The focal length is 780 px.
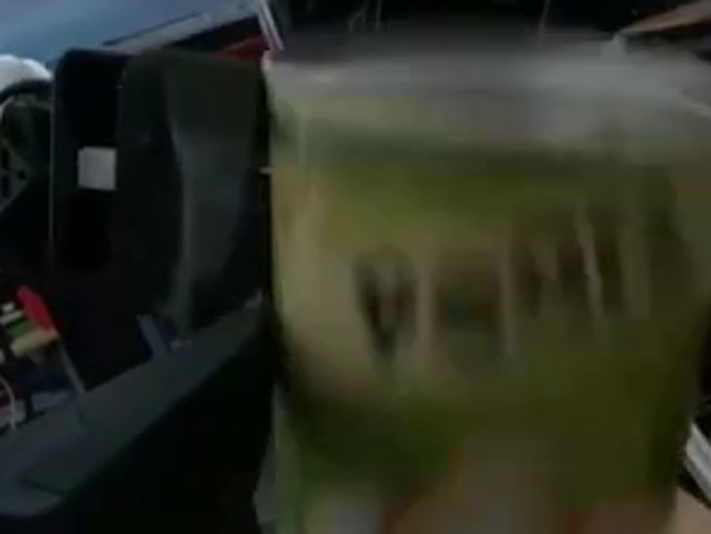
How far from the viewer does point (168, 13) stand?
15.698 feet

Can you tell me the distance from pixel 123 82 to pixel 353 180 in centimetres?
11.7

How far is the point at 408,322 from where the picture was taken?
88 millimetres

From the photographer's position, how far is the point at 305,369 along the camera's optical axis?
95 millimetres

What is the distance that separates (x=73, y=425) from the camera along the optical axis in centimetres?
7.4

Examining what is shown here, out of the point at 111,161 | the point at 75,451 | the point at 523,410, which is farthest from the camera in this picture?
the point at 111,161

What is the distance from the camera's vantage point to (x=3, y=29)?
4.692 m

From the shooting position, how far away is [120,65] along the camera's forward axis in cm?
19.8

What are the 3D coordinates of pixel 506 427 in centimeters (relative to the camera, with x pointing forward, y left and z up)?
(9.0, -1.8, -1.9)

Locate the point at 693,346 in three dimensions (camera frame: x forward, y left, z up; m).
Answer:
(0.090, -0.041, -0.010)

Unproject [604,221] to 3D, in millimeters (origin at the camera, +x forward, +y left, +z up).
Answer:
(83, -28, 5)

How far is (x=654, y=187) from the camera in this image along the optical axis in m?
0.082

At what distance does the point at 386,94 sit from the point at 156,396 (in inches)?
1.55

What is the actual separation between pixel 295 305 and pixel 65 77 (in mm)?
134

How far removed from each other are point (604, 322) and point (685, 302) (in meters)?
0.010

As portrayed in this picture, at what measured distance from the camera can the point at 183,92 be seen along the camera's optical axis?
0.173 meters

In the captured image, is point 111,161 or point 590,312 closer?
point 590,312

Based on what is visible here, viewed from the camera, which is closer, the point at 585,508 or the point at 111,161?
the point at 585,508

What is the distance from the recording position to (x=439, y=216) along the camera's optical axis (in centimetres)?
8.4

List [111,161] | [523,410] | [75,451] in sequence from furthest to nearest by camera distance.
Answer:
[111,161] → [523,410] → [75,451]
